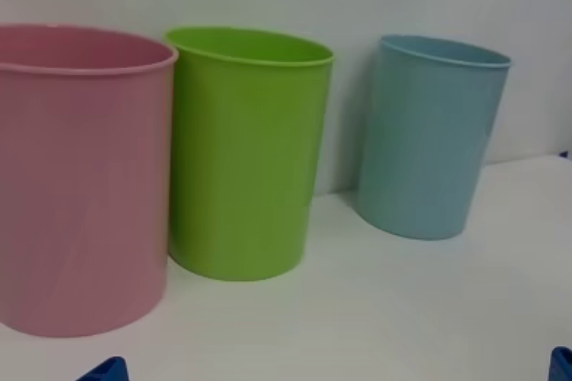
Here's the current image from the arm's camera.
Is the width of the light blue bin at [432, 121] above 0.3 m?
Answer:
no
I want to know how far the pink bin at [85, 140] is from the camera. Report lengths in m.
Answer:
0.385 m
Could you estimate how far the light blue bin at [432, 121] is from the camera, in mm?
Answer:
609 mm
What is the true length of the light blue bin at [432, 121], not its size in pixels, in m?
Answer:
0.255 m
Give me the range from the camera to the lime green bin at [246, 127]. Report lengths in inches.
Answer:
18.9 in
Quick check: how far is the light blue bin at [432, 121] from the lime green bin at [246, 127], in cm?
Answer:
22.1 cm
